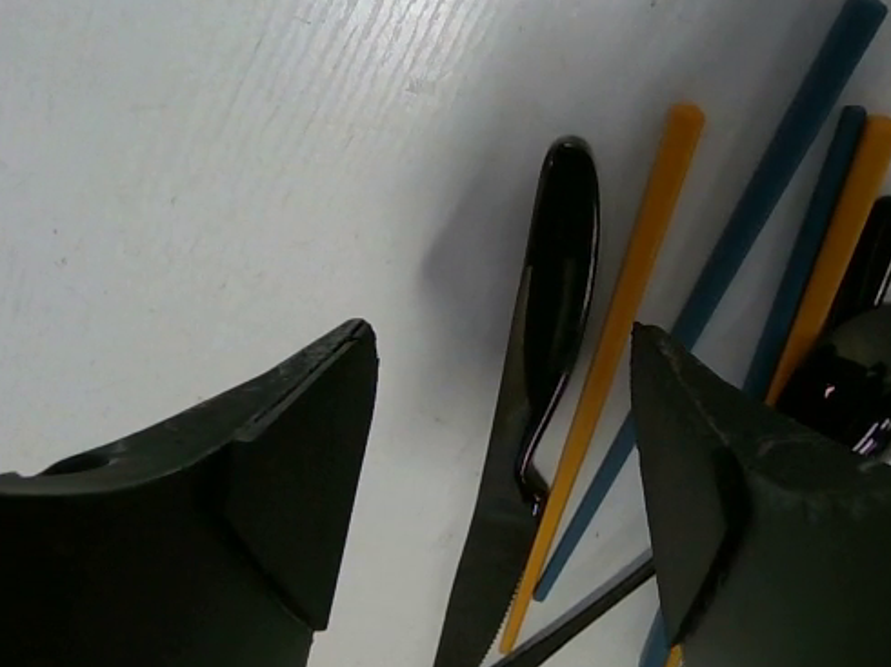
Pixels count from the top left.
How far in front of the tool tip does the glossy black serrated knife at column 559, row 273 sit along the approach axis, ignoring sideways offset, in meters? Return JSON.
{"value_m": 0.020}
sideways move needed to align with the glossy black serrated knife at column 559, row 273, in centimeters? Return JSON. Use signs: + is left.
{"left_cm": -1.3}
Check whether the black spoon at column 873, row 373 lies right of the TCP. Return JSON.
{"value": true}
